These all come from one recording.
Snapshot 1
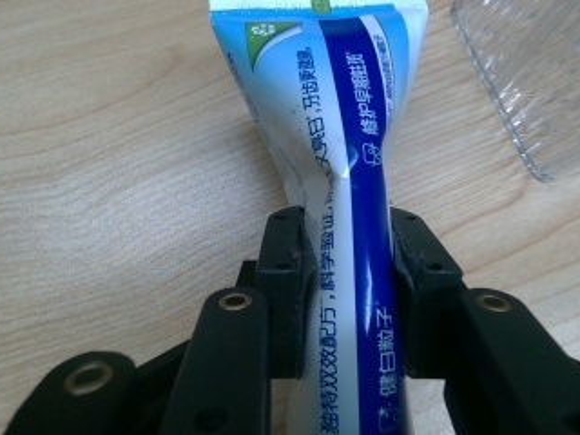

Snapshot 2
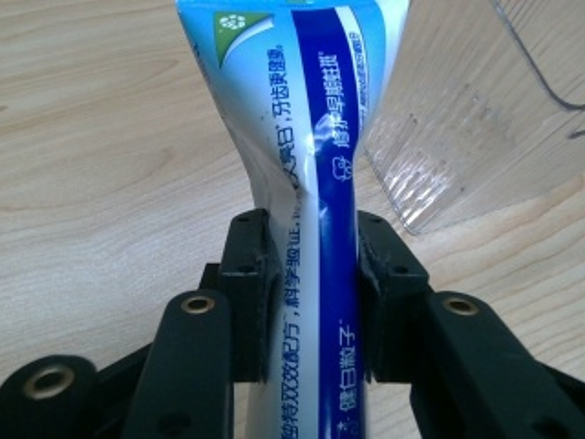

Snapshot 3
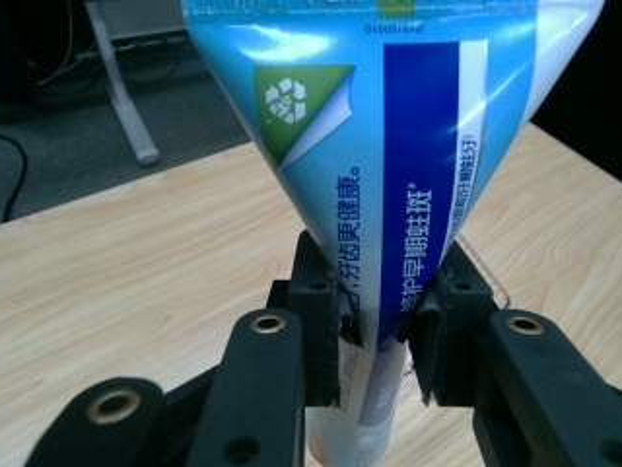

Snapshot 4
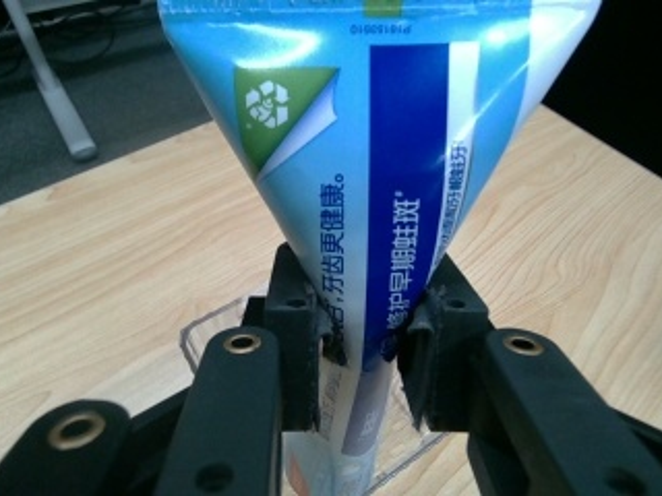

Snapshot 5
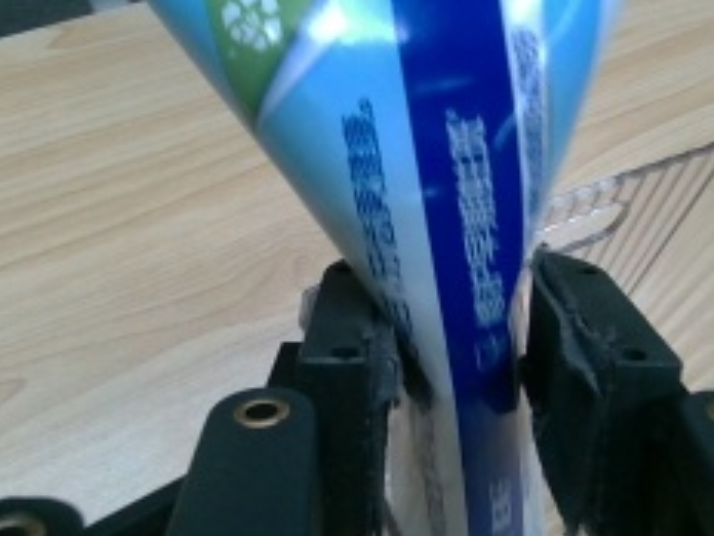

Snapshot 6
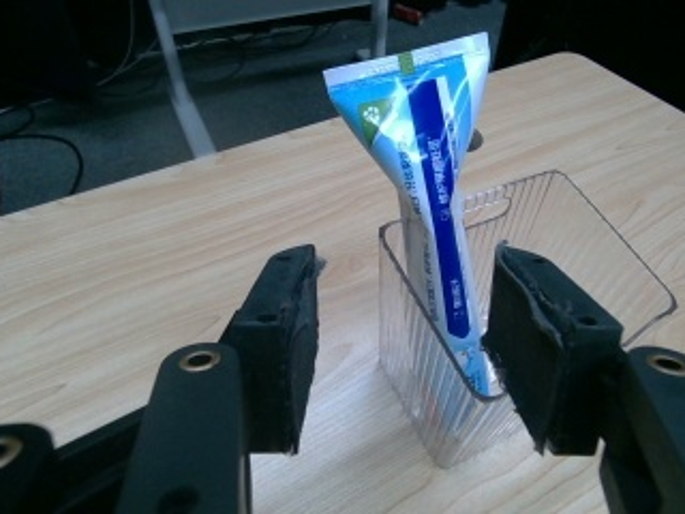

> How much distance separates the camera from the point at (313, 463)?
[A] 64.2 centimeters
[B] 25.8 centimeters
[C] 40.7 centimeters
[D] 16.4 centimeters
[B] 25.8 centimeters
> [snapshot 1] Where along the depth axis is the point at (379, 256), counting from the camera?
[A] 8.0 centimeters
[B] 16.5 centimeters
[A] 8.0 centimeters
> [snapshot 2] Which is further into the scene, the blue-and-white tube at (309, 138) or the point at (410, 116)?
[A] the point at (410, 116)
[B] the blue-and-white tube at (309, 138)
[A] the point at (410, 116)
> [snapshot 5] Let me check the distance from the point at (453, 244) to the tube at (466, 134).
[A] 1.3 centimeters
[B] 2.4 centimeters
[A] 1.3 centimeters
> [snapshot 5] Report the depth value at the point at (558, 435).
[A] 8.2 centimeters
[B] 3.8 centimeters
[A] 8.2 centimeters
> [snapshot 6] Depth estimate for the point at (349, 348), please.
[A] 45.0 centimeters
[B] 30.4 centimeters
[B] 30.4 centimeters
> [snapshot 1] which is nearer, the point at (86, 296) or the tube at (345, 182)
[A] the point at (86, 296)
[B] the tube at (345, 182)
[B] the tube at (345, 182)
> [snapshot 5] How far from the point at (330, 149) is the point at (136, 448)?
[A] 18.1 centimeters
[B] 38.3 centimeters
[A] 18.1 centimeters
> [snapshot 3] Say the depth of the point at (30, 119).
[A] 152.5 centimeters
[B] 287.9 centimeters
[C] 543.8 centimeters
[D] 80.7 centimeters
[A] 152.5 centimeters
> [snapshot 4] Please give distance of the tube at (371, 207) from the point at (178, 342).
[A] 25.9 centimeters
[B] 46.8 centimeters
[A] 25.9 centimeters
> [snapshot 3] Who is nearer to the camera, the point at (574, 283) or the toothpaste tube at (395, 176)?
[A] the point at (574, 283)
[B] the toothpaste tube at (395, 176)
[B] the toothpaste tube at (395, 176)
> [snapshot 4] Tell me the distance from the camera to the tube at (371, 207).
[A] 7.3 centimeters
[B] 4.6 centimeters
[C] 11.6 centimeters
[A] 7.3 centimeters
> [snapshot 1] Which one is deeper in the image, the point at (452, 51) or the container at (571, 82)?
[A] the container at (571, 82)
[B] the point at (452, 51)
[B] the point at (452, 51)
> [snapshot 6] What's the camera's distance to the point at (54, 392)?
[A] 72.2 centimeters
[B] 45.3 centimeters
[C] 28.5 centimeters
[C] 28.5 centimeters
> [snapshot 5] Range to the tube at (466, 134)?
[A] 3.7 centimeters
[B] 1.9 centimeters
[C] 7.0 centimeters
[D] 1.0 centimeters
[C] 7.0 centimeters
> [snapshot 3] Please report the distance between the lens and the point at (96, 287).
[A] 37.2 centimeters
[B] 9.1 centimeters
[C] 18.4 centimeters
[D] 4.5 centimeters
[A] 37.2 centimeters
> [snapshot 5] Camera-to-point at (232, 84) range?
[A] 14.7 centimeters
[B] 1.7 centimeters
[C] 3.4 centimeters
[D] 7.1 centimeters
[D] 7.1 centimeters
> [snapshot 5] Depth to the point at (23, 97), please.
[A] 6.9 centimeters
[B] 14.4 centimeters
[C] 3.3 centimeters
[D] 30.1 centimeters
[D] 30.1 centimeters
